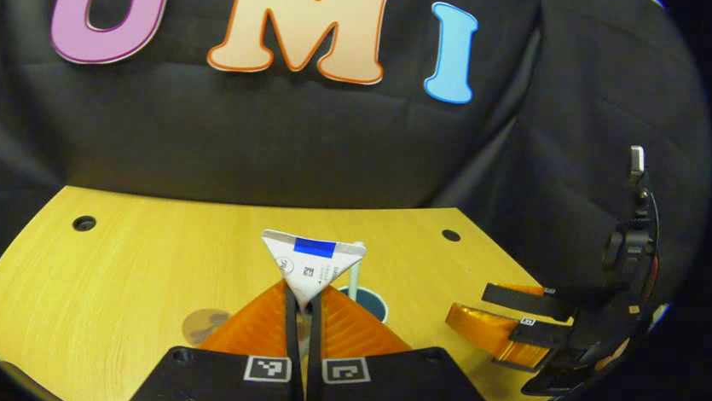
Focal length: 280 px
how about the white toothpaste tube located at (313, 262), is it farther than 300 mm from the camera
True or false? False.
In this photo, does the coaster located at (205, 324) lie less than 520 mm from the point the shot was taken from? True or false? True.
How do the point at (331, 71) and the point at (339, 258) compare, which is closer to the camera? The point at (339, 258).
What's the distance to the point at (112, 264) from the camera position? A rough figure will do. Approximately 296 mm.
